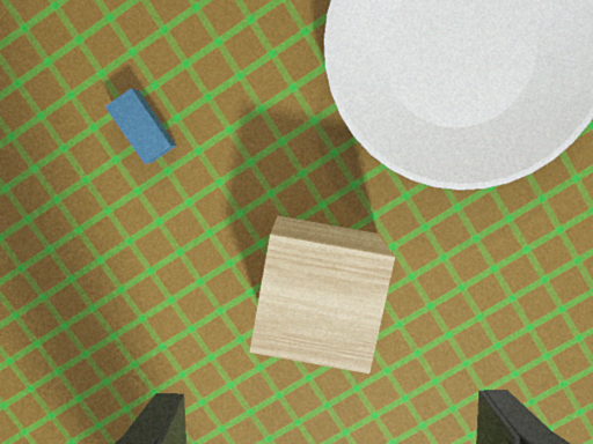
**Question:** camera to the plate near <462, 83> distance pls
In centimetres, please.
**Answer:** about 26.5 cm

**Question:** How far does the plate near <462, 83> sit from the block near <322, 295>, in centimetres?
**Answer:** about 13.5 cm

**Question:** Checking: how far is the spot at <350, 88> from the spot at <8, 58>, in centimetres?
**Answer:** about 18.5 cm

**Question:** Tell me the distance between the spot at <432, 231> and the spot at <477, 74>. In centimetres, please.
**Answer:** about 8.7 cm

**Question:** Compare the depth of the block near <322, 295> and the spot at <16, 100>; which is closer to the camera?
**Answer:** the block near <322, 295>

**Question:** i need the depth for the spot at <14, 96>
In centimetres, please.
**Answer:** about 27.5 cm

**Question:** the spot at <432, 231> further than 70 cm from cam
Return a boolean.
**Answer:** false

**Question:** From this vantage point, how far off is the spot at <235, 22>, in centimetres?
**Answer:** about 26.6 cm

